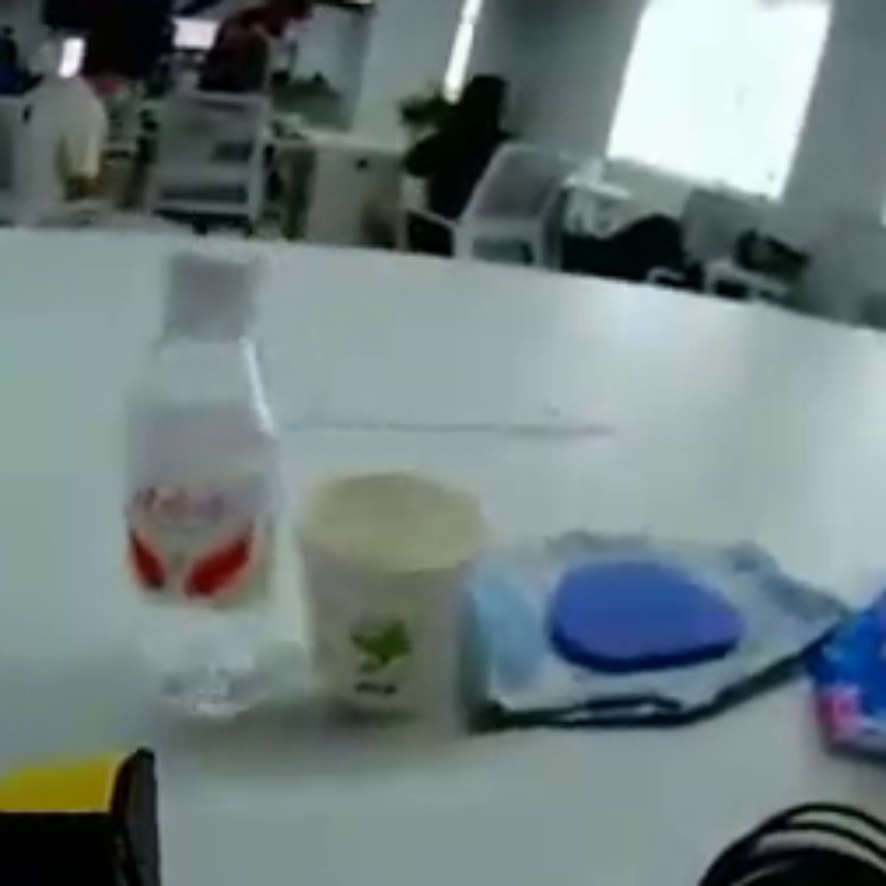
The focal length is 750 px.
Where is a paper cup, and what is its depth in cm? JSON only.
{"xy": [390, 593], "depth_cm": 25.3}
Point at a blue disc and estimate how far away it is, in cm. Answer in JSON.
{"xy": [635, 621], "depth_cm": 36.7}
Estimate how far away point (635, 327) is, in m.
0.972
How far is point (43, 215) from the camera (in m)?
1.856
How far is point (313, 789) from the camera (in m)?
0.242
